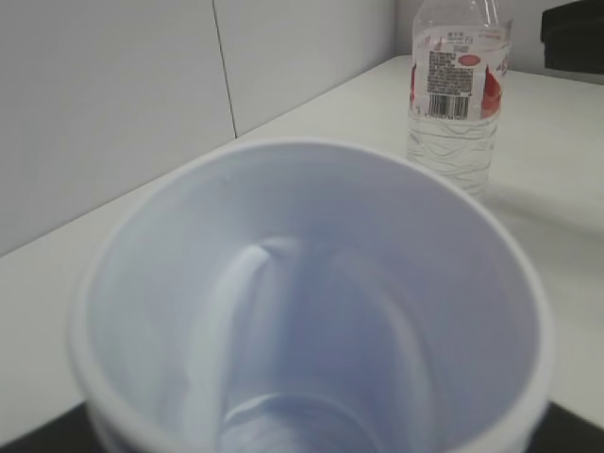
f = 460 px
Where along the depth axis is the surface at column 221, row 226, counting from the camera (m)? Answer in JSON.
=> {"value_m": 0.109}
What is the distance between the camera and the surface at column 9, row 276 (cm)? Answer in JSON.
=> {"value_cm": 37.8}
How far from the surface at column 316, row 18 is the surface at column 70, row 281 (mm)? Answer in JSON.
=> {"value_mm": 423}
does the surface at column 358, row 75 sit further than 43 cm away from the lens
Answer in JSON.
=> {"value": true}
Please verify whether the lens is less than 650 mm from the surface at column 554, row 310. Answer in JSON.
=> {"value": true}
